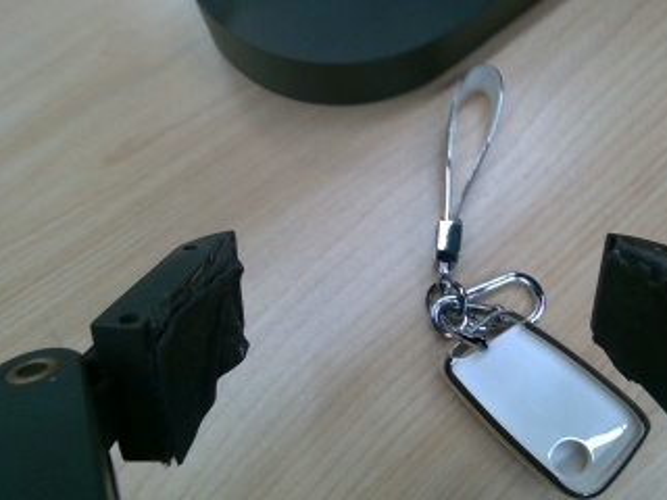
- Depth of point (105, 34) from the viewer?
a) 9.4 in
b) 35.7 in
c) 18.3 in
- a
- If you measured straight from point (215, 313) to point (55, 261) with a ruler, what would you get?
a) 3.0 in
b) 6.0 in
- b
- what depth is point (55, 261) at
a) 8.0 in
b) 4.3 in
- a
- how far away is point (190, 236) from the camera in this shot
a) 1.8 in
b) 3.8 in
c) 7.9 in
- c
